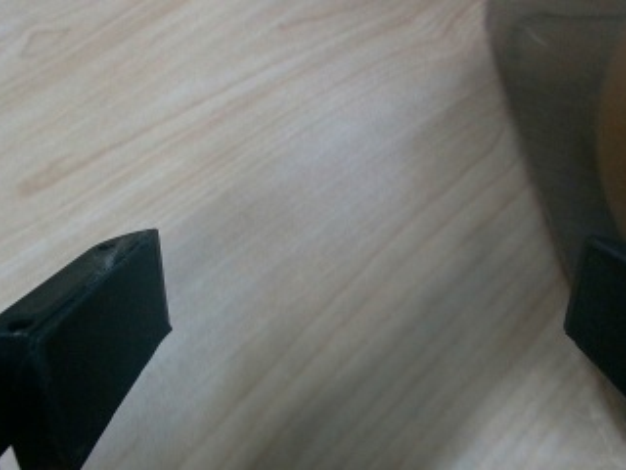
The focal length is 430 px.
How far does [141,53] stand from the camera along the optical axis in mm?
174

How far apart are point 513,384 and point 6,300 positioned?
16.0 cm

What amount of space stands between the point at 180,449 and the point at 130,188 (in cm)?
8.7

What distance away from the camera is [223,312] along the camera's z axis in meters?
0.135

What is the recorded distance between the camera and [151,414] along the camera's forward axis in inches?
4.89

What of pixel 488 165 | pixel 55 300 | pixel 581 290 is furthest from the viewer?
pixel 488 165

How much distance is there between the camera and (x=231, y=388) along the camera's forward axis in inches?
5.00

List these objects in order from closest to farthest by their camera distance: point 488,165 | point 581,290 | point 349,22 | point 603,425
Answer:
point 581,290 < point 603,425 < point 488,165 < point 349,22

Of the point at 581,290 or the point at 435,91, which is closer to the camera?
the point at 581,290

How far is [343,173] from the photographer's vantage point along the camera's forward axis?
6.09 inches

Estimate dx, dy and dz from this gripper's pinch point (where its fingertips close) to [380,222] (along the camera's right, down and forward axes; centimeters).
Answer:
(1.0, -1.2, 3.5)

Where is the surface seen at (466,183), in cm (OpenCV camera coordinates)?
(5.7, -1.9, 15.4)

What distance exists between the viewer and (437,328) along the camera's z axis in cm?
13.4

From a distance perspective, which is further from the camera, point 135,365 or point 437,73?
point 437,73

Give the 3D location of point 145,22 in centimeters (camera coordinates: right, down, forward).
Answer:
(-7.1, -9.0, 18.1)

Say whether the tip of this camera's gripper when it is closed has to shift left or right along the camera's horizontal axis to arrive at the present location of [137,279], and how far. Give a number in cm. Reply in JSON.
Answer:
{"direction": "left", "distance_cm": 4.7}

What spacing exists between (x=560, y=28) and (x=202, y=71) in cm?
15.7

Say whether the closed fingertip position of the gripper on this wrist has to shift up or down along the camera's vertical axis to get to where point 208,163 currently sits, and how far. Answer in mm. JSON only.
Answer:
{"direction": "up", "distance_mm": 33}

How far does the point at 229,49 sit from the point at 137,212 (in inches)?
3.09

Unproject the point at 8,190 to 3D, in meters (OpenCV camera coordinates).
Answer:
(-0.106, -0.015, 0.151)

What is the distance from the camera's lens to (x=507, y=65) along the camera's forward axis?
17.5 cm

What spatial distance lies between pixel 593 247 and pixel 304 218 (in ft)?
0.292

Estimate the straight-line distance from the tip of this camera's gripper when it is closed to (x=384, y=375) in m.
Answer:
0.039

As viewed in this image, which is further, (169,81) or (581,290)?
(169,81)

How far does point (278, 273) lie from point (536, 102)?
0.409 ft

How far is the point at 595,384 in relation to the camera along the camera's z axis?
12.8 centimetres

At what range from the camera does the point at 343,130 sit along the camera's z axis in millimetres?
162
